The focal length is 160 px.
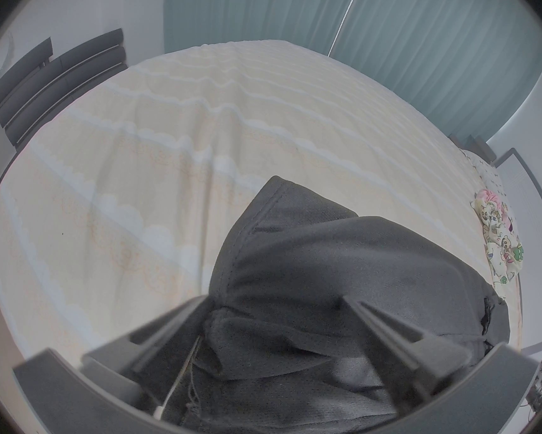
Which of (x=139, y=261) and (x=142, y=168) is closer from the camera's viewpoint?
(x=139, y=261)

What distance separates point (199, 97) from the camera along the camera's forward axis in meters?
0.168

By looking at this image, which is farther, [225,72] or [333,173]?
[225,72]

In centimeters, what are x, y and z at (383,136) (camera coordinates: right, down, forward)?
(20.3, -14.7, 24.1)

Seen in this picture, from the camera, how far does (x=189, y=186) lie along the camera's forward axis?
109 millimetres

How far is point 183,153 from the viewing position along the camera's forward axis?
121 mm

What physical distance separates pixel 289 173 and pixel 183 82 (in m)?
0.228

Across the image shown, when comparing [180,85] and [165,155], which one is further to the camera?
[180,85]

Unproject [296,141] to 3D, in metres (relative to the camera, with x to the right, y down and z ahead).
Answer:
(0.027, -0.079, 0.162)

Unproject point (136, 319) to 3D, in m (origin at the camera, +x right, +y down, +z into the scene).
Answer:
(-0.073, 0.055, 0.064)

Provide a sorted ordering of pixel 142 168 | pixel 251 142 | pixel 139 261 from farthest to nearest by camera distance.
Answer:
pixel 251 142 > pixel 142 168 > pixel 139 261

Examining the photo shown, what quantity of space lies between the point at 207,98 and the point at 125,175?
5.37 inches

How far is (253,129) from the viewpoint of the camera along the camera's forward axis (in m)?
0.156

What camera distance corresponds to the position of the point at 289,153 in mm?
151

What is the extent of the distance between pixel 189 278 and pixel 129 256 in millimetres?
41

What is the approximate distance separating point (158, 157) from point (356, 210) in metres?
0.176

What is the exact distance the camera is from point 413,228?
5.83 inches

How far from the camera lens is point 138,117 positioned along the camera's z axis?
13.4cm

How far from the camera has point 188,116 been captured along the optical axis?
146mm

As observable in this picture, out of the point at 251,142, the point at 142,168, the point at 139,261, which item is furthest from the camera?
the point at 251,142

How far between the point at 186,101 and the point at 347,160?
0.204 meters

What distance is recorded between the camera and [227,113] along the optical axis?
0.160 metres

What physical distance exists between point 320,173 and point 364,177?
5.8 cm
